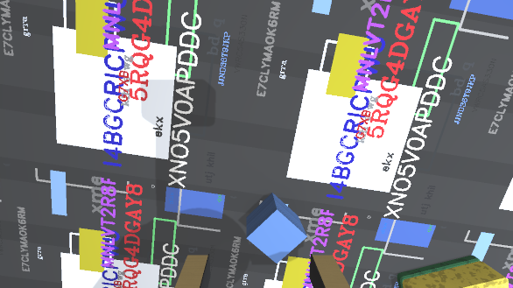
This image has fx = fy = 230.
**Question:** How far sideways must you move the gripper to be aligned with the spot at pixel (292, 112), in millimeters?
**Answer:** right 23 mm

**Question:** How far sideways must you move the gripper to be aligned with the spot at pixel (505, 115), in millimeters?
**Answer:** right 169 mm

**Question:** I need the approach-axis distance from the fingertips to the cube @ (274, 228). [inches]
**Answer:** 0.3 in

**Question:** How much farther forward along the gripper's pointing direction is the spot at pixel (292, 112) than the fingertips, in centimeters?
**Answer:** 3.6 cm

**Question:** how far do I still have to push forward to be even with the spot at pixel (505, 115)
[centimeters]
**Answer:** 3.8 cm

